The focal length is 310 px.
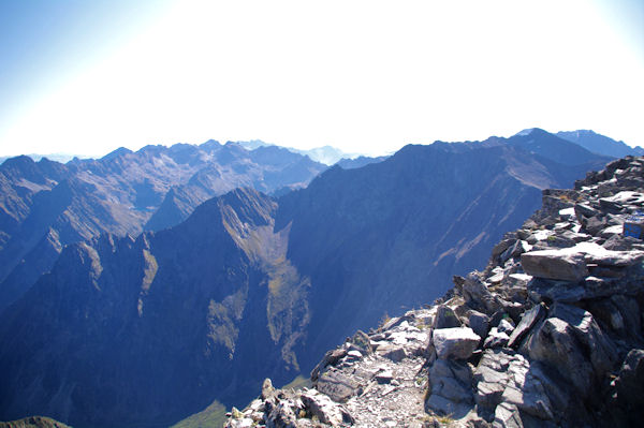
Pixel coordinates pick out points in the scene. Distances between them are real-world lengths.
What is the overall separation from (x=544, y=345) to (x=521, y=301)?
4907 millimetres

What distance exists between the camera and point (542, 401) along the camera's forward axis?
35.8 feet

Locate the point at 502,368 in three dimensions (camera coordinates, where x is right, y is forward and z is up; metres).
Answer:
(7.70, 13.20, -6.58)

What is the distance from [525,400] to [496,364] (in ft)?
7.28

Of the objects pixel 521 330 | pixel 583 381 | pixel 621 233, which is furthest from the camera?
pixel 621 233

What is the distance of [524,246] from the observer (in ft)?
72.8

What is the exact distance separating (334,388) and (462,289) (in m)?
11.3

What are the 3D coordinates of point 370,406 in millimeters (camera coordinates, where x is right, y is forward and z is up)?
(2453, 15586, -9652)

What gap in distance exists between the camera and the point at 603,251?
1420 centimetres

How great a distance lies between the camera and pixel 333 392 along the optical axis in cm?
1764

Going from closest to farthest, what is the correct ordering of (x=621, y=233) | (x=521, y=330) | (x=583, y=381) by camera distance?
1. (x=583, y=381)
2. (x=521, y=330)
3. (x=621, y=233)

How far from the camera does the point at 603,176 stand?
34281 mm

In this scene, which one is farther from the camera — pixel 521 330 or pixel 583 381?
pixel 521 330

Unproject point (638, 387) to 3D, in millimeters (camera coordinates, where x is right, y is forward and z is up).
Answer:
(10754, 10555, -5916)

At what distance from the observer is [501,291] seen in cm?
1877

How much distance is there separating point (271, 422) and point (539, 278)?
14.5 m

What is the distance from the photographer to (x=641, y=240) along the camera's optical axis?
14.8 metres

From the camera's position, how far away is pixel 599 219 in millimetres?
19547

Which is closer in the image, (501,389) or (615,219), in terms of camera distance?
(501,389)

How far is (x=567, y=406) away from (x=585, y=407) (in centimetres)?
87

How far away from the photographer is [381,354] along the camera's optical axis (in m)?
21.4

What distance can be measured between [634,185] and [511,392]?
24483 millimetres
